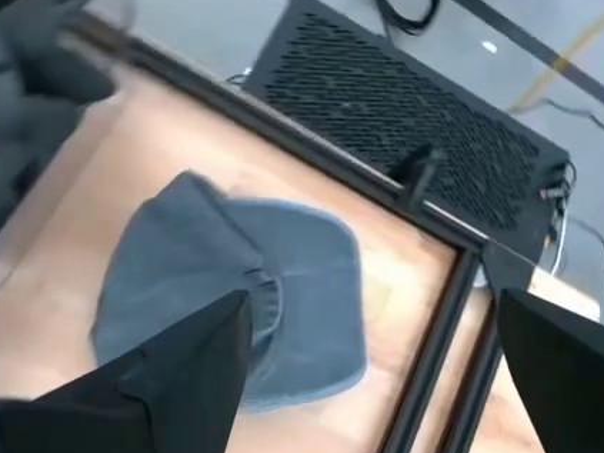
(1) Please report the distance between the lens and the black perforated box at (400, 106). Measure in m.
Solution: 0.823 metres.
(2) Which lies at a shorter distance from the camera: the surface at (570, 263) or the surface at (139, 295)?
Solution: The surface at (139, 295).
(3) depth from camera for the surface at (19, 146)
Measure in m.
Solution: 0.258 metres.
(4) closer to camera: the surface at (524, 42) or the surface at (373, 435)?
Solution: The surface at (373, 435).
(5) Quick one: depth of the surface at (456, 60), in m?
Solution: 1.552 metres.
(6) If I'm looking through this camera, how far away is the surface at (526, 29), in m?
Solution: 1.650 metres.
